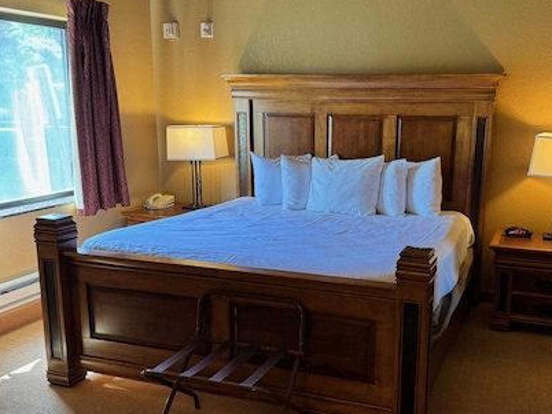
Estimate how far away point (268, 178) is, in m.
4.344
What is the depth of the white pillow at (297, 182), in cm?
417.6
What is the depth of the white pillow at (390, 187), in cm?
398.4
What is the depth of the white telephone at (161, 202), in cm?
487.5
